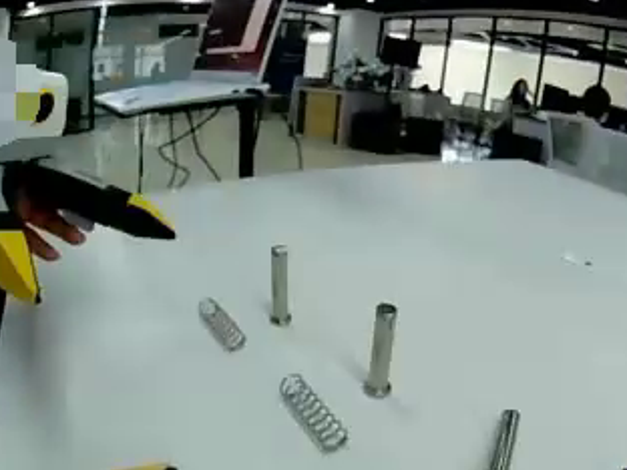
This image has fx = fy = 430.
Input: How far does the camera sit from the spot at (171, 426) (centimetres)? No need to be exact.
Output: ~21 centimetres
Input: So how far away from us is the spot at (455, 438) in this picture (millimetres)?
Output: ~203 millimetres
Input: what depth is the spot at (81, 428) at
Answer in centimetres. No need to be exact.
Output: ~20 centimetres
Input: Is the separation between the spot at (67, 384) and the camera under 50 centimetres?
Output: Yes
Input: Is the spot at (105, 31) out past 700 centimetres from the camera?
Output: No
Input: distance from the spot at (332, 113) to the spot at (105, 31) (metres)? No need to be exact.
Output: ~3.31 metres
